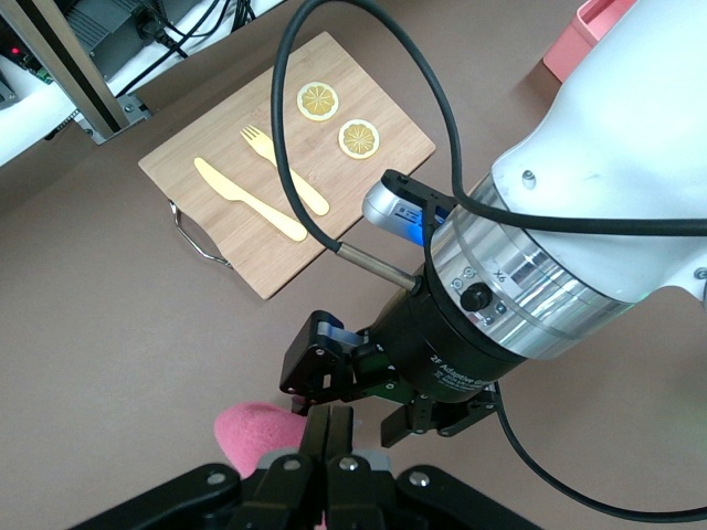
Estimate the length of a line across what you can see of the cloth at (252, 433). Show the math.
True size ≈ 5.7 cm
Edges: (223, 451), (290, 412)
Size in pixels = √((290 - 223)² + (451 - 412)²) = 78 px
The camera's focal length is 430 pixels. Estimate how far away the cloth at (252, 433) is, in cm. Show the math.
Distance = focal length · true size / size in pixels = 430 · 5.7 / 78 = 31.4 cm
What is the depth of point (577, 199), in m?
0.178
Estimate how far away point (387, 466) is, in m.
0.126
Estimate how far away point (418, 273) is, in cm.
27.5
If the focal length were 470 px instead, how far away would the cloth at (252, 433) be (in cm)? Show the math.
Distance = focal length · true size / size in pixels = 470 · 5.7 / 78 = 34.3 cm
